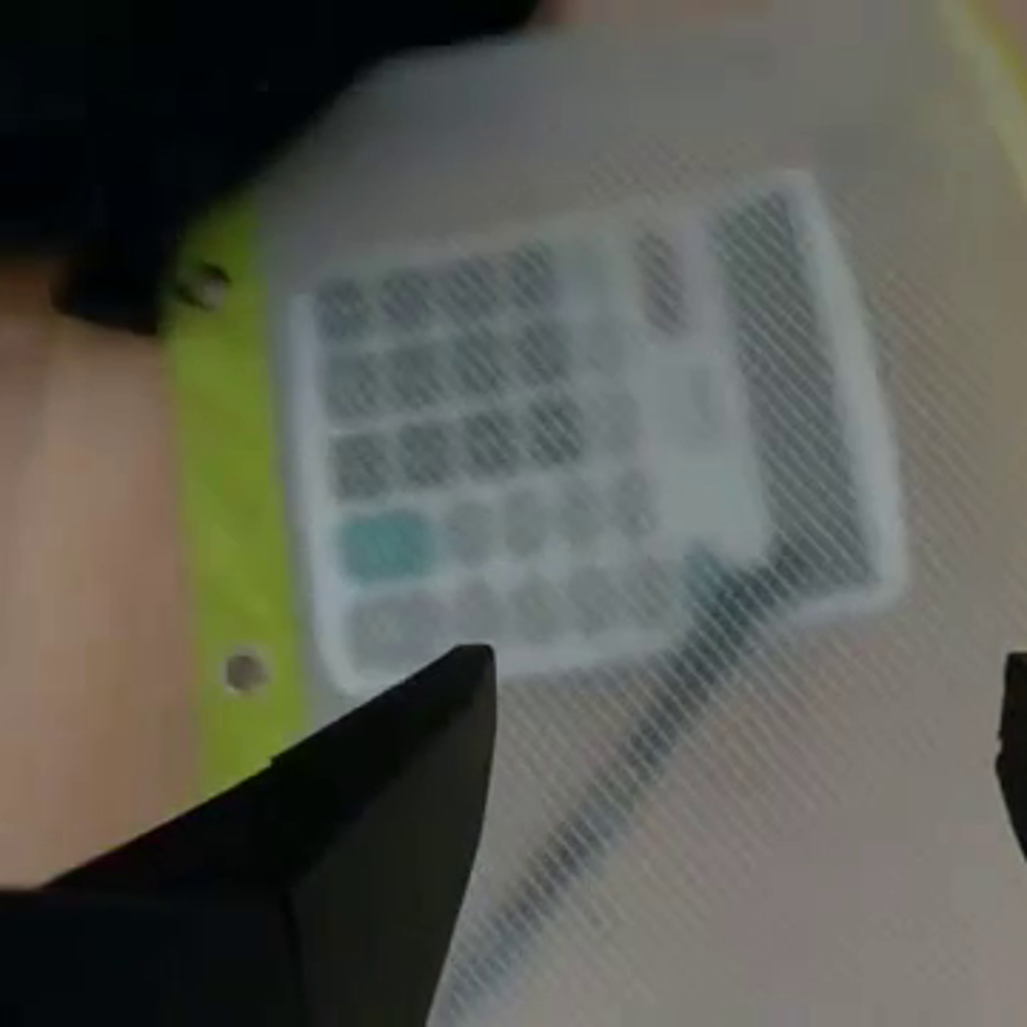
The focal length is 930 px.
<question>What's the camera depth reading for the calculator? Answer in mm. Answer in a sentence.</question>
<answer>Seen from the camera, the calculator lies at a depth of 264 millimetres.</answer>
<question>Across, is the calculator bigger than 100 millimetres?</question>
<answer>yes</answer>
